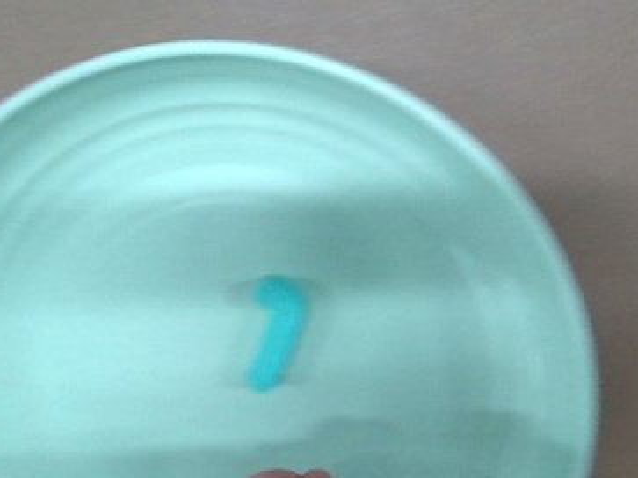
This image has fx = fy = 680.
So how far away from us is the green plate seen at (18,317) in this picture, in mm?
196 mm
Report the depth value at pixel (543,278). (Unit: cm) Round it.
17 cm
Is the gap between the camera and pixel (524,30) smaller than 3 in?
no
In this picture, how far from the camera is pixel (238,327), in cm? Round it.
20 cm
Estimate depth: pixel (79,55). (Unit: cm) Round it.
19 cm
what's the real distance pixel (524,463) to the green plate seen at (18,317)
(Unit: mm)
152 mm
